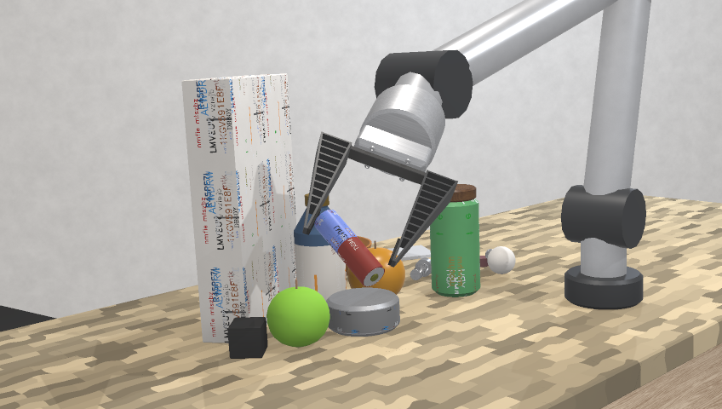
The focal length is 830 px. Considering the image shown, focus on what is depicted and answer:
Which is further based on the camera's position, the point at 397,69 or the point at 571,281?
the point at 571,281

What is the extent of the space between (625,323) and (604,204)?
139 millimetres

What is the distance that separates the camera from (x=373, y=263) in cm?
63.4

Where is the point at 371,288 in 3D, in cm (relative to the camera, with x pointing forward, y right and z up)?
(99.3, 1.3, -10.0)

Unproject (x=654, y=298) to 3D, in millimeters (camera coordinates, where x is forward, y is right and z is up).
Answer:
(1020, 360, -115)

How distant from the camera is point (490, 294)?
1.070 m

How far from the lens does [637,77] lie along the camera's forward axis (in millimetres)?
987

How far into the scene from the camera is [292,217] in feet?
3.566

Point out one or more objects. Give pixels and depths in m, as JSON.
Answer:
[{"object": "box", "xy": [240, 195], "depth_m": 0.902}, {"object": "battery", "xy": [349, 248], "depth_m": 0.644}, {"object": "can", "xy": [363, 312], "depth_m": 0.919}, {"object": "bulb", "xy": [501, 259], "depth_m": 1.145}]

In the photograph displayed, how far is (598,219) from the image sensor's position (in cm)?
97.5

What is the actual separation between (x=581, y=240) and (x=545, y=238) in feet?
1.216

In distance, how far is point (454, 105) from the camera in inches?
33.73

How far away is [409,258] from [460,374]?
18.70 inches

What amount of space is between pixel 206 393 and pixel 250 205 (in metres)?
0.230

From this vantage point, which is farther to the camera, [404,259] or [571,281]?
[404,259]

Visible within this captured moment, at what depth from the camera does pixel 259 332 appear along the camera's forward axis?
0.869 m

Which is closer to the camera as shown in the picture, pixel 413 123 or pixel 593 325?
pixel 413 123

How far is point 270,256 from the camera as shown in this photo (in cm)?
99.8
